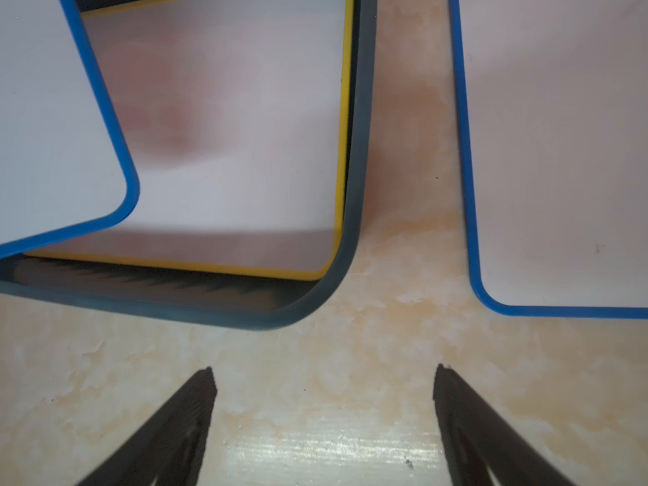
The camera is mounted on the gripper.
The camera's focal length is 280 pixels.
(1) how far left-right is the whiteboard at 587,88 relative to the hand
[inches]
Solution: It comes to 6.5 in to the right.
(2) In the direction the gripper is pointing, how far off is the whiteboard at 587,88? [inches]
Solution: Close to 5.1 in.
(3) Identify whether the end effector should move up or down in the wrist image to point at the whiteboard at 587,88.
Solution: Nudge it up.
